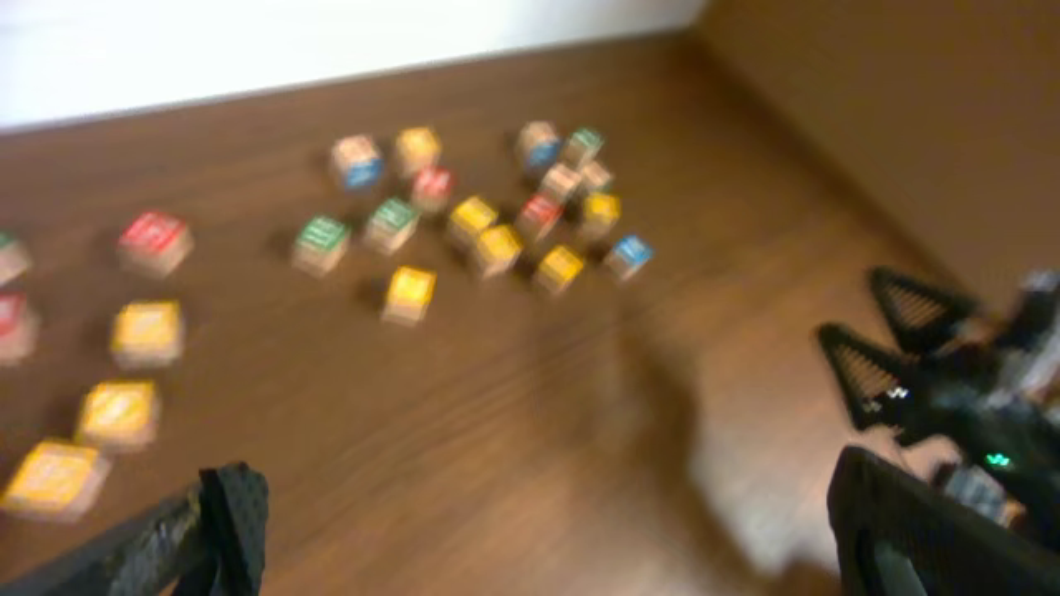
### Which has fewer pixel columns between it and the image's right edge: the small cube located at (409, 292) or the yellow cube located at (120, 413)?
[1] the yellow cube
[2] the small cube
[2] the small cube

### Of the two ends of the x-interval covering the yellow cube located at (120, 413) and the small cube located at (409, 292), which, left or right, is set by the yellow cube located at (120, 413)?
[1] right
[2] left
[2] left

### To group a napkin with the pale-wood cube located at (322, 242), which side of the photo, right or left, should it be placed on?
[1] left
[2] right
[1] left

